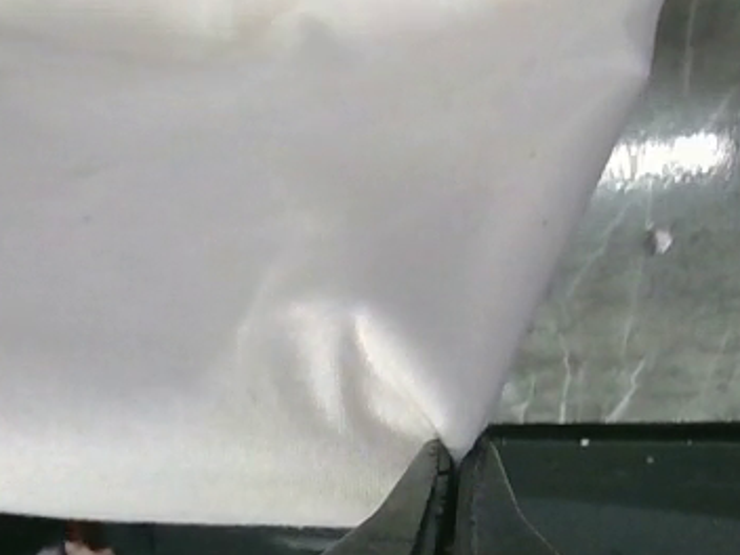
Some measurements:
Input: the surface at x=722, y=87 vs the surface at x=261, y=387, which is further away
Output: surface at x=722, y=87
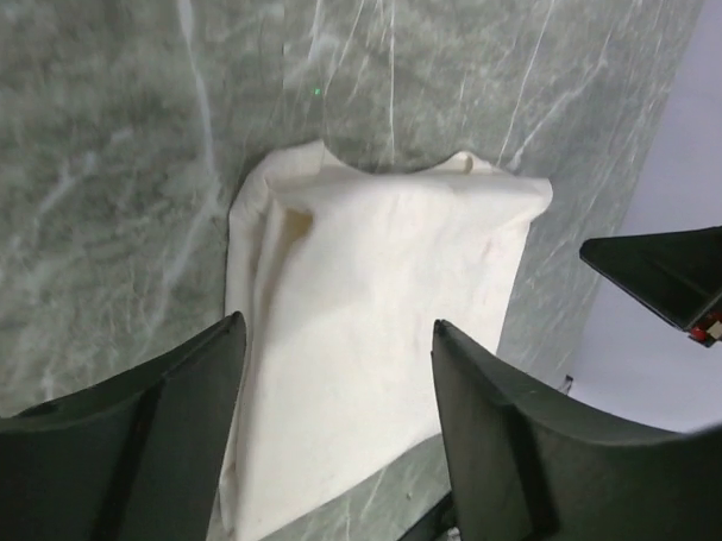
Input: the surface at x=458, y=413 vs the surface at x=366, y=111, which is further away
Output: surface at x=366, y=111
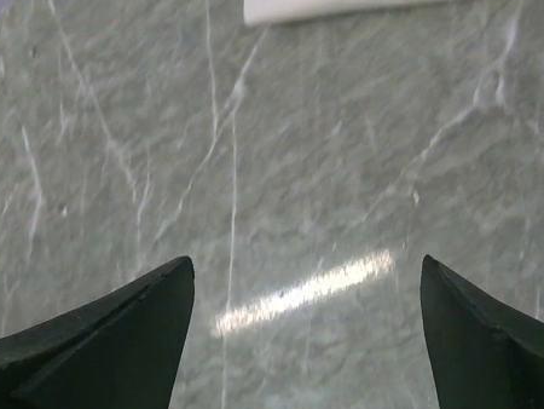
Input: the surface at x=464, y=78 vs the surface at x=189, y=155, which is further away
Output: surface at x=189, y=155
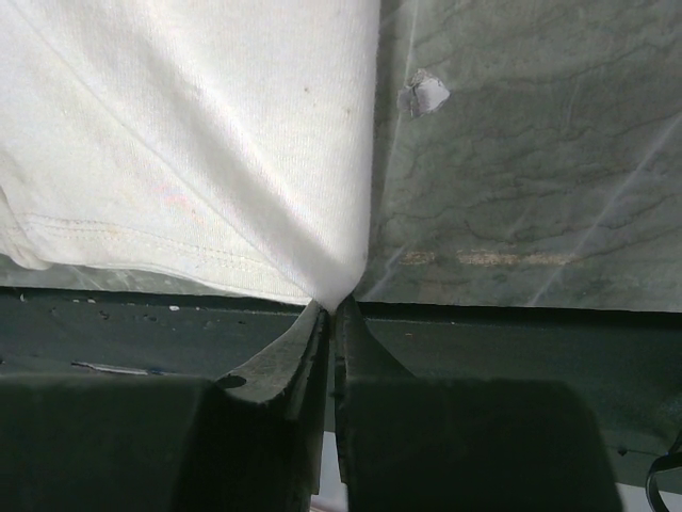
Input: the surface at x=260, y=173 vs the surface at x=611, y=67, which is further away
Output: surface at x=260, y=173
